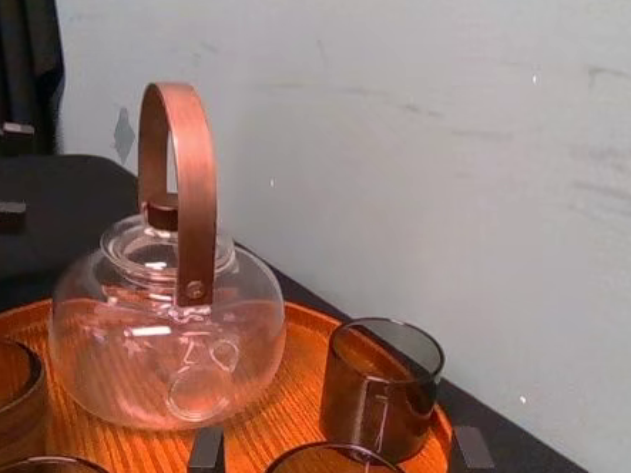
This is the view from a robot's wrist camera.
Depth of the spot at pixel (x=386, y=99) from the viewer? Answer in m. 0.429 m
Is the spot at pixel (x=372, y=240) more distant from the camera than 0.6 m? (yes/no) No
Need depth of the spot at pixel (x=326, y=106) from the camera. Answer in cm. 48.1 cm
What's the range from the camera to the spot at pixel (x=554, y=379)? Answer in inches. 13.8 in
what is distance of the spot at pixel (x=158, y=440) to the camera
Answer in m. 0.313 m
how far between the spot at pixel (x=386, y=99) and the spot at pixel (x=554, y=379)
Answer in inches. 9.1 in
